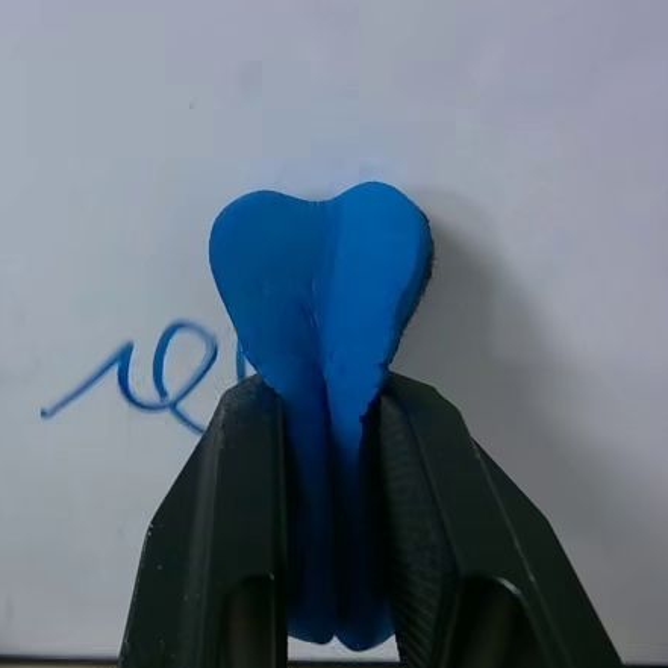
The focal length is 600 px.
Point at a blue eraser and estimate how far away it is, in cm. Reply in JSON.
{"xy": [320, 280], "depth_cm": 9.1}
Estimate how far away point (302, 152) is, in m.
0.104
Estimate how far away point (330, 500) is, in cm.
8.2
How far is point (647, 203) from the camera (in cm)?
9.6
